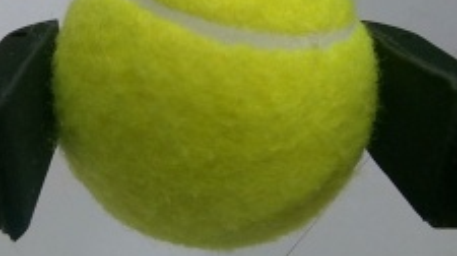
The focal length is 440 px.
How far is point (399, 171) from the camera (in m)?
0.095
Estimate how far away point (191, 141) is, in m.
0.079
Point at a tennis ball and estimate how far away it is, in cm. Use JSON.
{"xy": [216, 64], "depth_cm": 7.6}
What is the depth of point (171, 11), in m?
0.079
